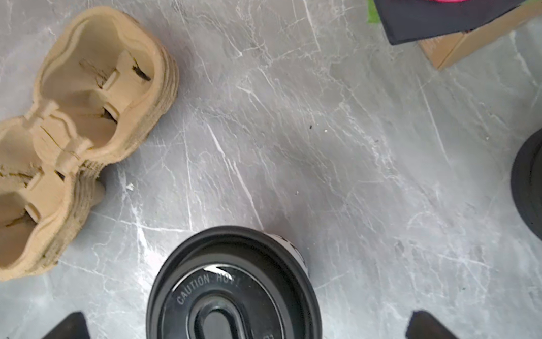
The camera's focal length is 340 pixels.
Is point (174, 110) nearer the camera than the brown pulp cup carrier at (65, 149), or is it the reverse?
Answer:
brown pulp cup carrier at (65, 149)
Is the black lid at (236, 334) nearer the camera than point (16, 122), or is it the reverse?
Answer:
black lid at (236, 334)
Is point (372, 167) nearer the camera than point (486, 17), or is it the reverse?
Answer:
point (486, 17)
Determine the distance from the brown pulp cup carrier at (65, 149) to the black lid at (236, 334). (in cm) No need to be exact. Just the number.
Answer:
19
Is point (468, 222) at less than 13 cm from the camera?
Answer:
no
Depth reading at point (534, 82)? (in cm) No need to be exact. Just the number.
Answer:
26
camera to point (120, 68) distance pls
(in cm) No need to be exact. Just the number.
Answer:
30
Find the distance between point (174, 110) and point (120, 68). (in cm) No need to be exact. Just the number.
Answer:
6
